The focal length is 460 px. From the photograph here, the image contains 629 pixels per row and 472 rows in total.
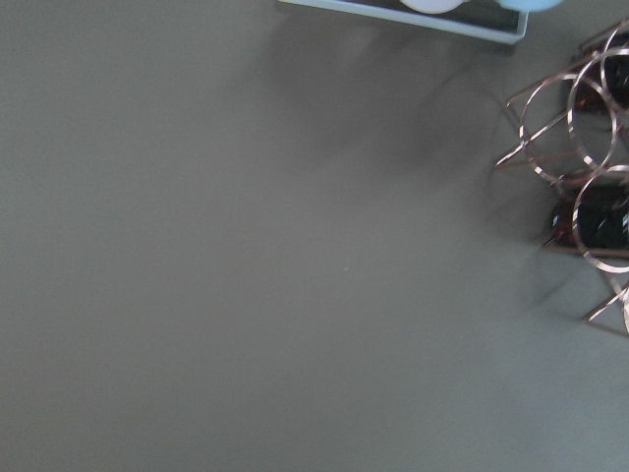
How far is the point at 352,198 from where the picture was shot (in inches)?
16.92

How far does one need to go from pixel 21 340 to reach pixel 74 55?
0.25 meters

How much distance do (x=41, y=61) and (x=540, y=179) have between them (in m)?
0.47

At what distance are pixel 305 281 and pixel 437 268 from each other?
13.0cm

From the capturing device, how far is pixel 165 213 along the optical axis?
406 mm

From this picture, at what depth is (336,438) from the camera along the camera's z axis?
0.44 metres

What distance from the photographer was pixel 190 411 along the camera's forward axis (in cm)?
41.7

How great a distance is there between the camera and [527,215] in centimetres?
45.6

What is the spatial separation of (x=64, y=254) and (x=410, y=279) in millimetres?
313

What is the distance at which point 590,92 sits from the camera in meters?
0.45

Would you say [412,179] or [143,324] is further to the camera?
[412,179]

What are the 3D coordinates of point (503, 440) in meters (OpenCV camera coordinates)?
(0.191, 0.204, 0.463)

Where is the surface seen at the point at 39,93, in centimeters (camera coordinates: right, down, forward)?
(-23.4, -12.3, 38.7)

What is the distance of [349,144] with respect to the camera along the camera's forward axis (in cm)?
42.7

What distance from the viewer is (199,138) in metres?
0.41

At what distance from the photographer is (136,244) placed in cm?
40.3

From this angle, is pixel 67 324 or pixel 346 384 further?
pixel 346 384

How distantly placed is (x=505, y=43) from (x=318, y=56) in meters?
0.18

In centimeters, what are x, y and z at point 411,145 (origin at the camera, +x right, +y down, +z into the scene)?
(9.2, -8.9, 43.5)

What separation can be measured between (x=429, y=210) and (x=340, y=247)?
9.4cm
